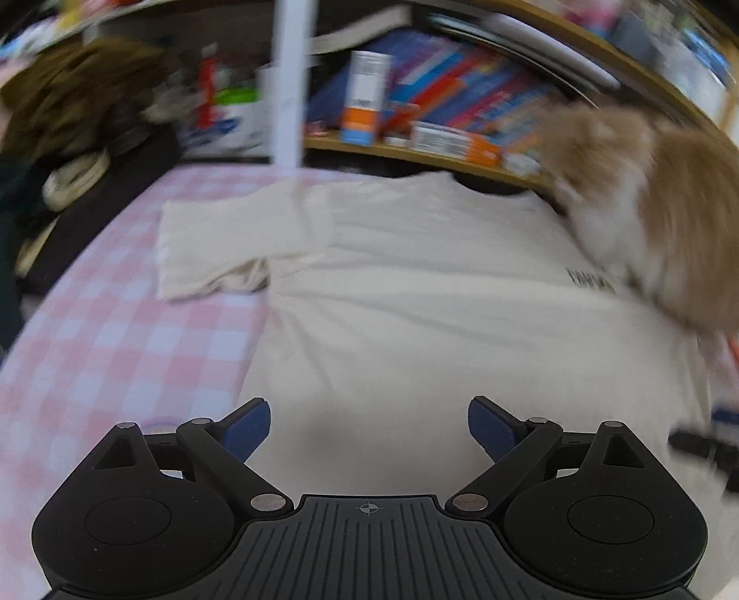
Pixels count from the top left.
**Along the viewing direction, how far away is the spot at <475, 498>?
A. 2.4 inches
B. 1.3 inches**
A

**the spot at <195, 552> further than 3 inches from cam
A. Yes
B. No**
B

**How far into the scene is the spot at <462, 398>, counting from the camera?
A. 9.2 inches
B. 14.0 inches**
A

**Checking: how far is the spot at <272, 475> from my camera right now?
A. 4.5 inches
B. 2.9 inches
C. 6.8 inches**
C

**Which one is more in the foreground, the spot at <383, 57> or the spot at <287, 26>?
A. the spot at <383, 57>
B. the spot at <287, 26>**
B

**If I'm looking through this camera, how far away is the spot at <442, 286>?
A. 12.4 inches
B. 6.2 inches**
A

